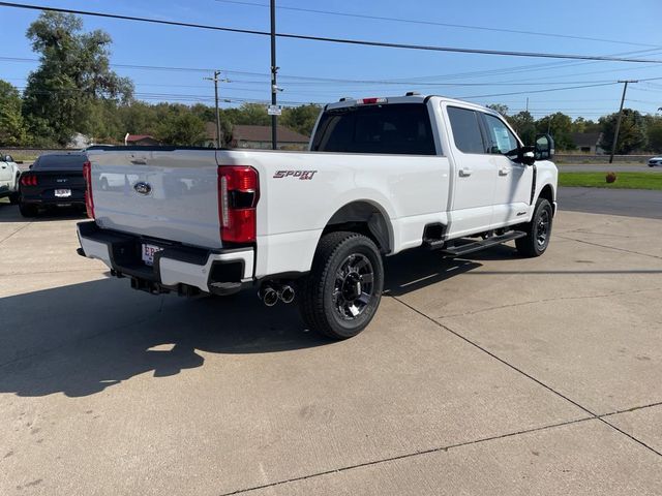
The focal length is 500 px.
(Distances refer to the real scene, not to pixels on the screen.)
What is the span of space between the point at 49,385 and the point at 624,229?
10.7 meters

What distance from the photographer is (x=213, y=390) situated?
349cm

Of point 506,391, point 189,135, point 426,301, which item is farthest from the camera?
point 189,135

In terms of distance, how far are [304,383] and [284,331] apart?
3.47ft

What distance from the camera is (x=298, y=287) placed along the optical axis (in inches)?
159

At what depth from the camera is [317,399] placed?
11.0ft

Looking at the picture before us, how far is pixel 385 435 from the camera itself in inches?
116

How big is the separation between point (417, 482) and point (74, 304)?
4266mm

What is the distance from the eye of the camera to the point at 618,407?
324cm

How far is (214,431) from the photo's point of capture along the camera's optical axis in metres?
2.98

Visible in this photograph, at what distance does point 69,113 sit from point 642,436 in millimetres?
73752

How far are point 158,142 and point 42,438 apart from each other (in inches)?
2555

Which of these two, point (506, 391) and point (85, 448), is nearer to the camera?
point (85, 448)

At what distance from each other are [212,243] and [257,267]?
1.13ft

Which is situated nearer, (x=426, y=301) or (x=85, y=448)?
(x=85, y=448)

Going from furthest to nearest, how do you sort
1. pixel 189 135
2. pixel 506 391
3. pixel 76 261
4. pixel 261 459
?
1. pixel 189 135
2. pixel 76 261
3. pixel 506 391
4. pixel 261 459

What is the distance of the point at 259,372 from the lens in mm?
3766

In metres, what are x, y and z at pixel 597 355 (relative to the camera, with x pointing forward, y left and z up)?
(4.04, -2.13, -0.86)

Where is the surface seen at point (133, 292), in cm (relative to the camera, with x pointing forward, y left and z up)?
(577, 225, -51)

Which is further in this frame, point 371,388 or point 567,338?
point 567,338

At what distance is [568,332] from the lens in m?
4.54

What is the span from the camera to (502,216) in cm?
636

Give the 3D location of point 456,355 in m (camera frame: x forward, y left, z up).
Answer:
(4.04, -1.00, -0.86)
